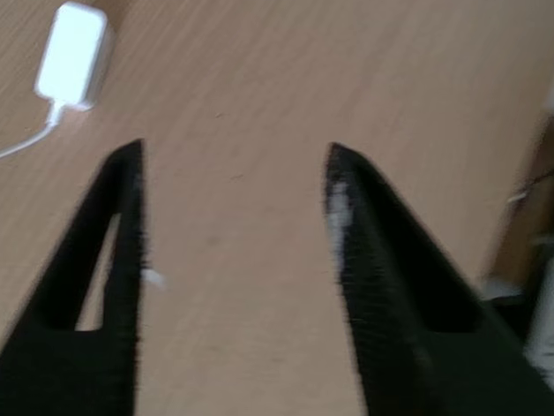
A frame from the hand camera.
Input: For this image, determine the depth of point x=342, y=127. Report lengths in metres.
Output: about 0.434 metres
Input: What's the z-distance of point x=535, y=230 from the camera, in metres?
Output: about 0.443 metres
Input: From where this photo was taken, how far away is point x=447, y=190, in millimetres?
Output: about 437 millimetres
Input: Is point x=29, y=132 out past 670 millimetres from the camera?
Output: no
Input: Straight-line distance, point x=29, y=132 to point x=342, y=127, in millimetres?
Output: about 227 millimetres
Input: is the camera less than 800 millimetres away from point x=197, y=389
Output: yes
